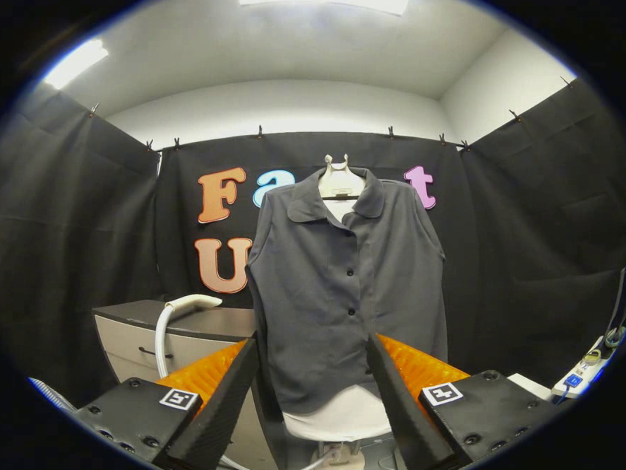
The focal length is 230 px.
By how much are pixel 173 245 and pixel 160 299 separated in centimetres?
34.6

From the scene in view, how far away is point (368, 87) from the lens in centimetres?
206.1

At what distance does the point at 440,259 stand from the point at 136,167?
1445mm

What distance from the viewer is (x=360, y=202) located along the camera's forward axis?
509 mm

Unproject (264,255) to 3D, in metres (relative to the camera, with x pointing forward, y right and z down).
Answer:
(0.480, -0.103, 0.049)

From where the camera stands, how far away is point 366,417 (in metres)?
0.346

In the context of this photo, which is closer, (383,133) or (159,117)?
(383,133)

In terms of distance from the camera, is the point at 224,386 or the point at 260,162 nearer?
the point at 224,386

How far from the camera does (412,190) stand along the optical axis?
0.543 m

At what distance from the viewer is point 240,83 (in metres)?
1.909

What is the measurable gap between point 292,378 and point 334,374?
0.292 ft

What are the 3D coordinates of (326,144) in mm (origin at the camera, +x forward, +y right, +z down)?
(1230, 76, -594)

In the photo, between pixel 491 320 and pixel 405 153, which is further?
pixel 405 153

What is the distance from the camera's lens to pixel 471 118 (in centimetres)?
168.2

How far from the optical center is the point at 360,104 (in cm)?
195.9

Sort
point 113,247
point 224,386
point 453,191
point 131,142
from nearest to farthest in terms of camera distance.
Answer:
1. point 224,386
2. point 113,247
3. point 131,142
4. point 453,191

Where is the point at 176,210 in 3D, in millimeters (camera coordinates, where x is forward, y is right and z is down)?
(1130, -760, -168)

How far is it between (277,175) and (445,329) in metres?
1.089

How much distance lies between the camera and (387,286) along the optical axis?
1.503 ft

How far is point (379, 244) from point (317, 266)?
0.145 metres

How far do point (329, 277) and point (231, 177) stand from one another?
38.24 inches

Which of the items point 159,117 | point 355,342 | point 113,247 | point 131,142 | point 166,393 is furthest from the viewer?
point 159,117

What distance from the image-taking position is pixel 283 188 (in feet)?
1.866
